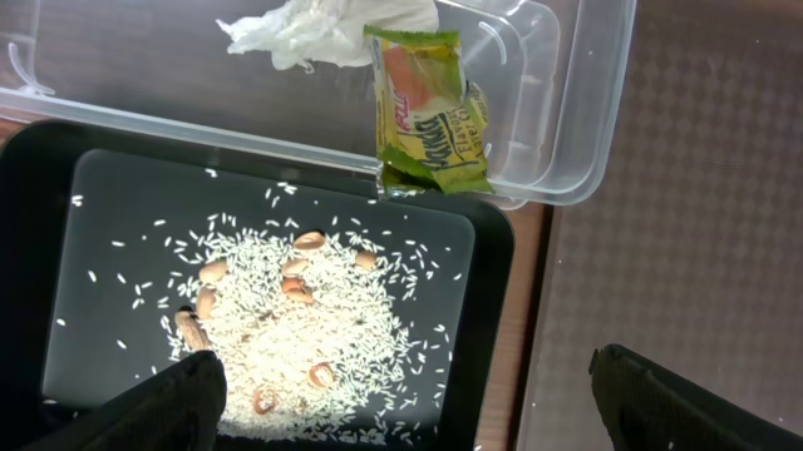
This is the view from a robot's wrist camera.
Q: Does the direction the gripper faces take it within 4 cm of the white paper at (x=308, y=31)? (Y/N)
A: N
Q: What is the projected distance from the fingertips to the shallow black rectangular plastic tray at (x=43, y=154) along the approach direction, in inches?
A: 5.3 in
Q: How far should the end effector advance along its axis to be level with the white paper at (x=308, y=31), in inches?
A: 6.5 in
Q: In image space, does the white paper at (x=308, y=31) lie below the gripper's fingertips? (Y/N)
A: N
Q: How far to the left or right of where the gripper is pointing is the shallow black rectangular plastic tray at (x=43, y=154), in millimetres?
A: 188 mm to the left
